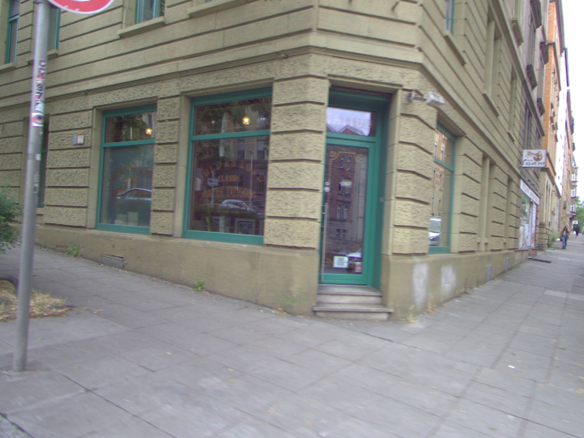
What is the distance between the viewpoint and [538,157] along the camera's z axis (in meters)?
15.2

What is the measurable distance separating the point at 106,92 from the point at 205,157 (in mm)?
2576

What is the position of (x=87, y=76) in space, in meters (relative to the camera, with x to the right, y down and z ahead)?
(-4.08, -2.75, 8.94)

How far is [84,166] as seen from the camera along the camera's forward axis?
8783 mm

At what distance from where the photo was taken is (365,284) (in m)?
6.50

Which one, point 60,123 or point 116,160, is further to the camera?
point 116,160

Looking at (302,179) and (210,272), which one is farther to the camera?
(210,272)

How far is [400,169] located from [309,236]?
5.21ft

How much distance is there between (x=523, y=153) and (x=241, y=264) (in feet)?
45.6

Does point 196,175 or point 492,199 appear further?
point 492,199

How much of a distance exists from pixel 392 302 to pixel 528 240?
1588cm

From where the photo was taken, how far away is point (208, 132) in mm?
7649

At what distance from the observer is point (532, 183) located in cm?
1907

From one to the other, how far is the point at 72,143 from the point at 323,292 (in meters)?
6.29

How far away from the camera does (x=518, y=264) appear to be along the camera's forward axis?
15.9 metres

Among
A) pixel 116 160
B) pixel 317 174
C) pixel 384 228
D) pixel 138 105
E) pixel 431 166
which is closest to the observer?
pixel 317 174

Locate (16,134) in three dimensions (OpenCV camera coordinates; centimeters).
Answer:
(-638, -190, 1047)

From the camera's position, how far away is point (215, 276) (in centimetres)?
651

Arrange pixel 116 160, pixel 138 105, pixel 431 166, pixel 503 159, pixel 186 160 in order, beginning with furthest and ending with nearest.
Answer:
pixel 116 160
pixel 503 159
pixel 138 105
pixel 186 160
pixel 431 166

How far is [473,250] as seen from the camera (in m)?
9.39

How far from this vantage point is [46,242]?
9310 mm

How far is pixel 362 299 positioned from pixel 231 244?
212 centimetres

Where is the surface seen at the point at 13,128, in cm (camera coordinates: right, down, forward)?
(-650, -204, 1054)
